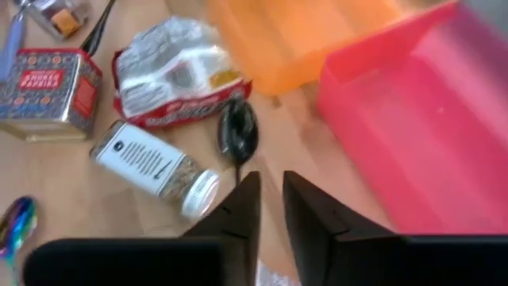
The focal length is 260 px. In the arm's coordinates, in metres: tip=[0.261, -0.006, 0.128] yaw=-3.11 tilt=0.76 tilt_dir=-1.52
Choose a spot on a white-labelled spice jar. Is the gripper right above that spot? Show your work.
White-labelled spice jar: pixel (164, 171)
Spot straight below the gripper: (267, 222)
Error right in the picture ≈ -0.086 m
Error up in the picture ≈ 0.034 m
Picture right, in the arm's axes = (cos(yaw), sin(yaw)) = (cos(-3.11), sin(-3.11)) = (-1.000, -0.032)
Picture up, in the arm's axes = (-sin(yaw), cos(yaw)) = (0.032, -1.000)
Move = error right * picture right + error up * picture up = -0.086 * (-1.000, -0.032) + 0.034 * (0.032, -1.000) = (0.087, -0.031) m
Goal = tip + move = (0.261, -0.006) + (0.087, -0.031) = (0.348, -0.037) m
Length of the move = sqrt(0.087^2 + (-0.031)^2) = 0.092 m
Lined up (within 0.02 m)? 0.092 >= 0.02, so no
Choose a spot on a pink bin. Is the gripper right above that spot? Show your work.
Pink bin: pixel (413, 94)
Spot straight below the gripper: (267, 222)
Error right in the picture ≈ 0.176 m
Error up in the picture ≈ 0.145 m
Picture right, in the arm's axes = (cos(yaw), sin(yaw)) = (cos(-3.11), sin(-3.11)) = (-1.000, -0.032)
Picture up, in the arm's axes = (-sin(yaw), cos(yaw)) = (0.032, -1.000)
Move = error right * picture right + error up * picture up = 0.176 * (-1.000, -0.032) + 0.145 * (0.032, -1.000) = (-0.171, -0.151) m
Goal = tip + move = (0.261, -0.006) + (-0.171, -0.151) = (0.090, -0.157) m
Length of the move = sqrt((-0.171)^2 + (-0.151)^2) = 0.228 m
Lined up (within 0.02 m)? 0.228 >= 0.02, so no
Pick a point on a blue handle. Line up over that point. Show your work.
Blue handle: pixel (17, 30)
Spot straight below the gripper: (267, 222)
Error right in the picture ≈ -0.296 m
Error up in the picture ≈ 0.215 m
Picture right, in the arm's axes = (cos(yaw), sin(yaw)) = (cos(-3.11), sin(-3.11)) = (-1.000, -0.032)
Picture up, in the arm's axes = (-sin(yaw), cos(yaw)) = (0.032, -1.000)
Move = error right * picture right + error up * picture up = -0.296 * (-1.000, -0.032) + 0.215 * (0.032, -1.000) = (0.303, -0.206) m
Goal = tip + move = (0.261, -0.006) + (0.303, -0.206) = (0.564, -0.212) m
Length of the move = sqrt(0.303^2 + (-0.206)^2) = 0.366 m
Lined up before the move (within 0.02 m)? 0.366 >= 0.02, so no
